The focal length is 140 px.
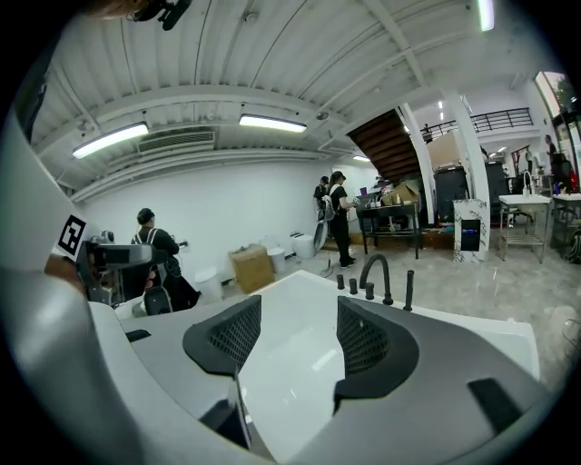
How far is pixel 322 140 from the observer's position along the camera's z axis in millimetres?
3051

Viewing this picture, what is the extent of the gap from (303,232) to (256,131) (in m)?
2.621

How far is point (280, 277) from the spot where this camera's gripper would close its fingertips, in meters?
2.524

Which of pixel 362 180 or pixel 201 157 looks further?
pixel 362 180

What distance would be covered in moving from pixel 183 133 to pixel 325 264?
3.287m

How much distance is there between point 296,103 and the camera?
1643 mm

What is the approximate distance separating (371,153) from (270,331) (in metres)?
4.194

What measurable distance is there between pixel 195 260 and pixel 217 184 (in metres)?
1.587

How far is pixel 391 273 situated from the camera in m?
1.627

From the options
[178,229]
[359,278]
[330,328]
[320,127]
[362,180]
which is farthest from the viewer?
[362,180]

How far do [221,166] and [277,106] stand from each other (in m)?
1.649

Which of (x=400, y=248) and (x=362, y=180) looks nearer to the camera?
(x=400, y=248)

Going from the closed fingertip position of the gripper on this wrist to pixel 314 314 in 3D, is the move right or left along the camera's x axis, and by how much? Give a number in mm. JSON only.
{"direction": "right", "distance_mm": 100}

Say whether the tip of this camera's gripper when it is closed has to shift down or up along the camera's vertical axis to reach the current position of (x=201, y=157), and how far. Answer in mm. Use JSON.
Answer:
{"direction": "up", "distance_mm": 1386}

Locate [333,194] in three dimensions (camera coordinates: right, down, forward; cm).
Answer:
(52.4, -53.6, 191.2)

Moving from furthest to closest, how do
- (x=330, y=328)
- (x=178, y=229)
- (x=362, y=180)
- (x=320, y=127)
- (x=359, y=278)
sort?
1. (x=362, y=180)
2. (x=320, y=127)
3. (x=178, y=229)
4. (x=359, y=278)
5. (x=330, y=328)

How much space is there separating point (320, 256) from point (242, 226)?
1.838 m

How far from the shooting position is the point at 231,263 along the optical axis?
2.676 metres

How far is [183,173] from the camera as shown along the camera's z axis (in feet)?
7.053

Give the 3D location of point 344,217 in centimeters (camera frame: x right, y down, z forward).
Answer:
(72.3, -21.9, 203.5)

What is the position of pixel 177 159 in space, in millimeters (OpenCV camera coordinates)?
(-2018, -1220, 1709)

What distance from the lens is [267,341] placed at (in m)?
0.544

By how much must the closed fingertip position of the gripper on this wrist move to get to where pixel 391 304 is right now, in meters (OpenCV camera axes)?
(0.464, 0.301, 0.435)

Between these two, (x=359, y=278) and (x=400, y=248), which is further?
(x=400, y=248)

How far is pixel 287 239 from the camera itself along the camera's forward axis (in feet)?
11.180

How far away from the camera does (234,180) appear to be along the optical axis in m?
2.722

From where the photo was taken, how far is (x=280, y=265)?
265.9 cm
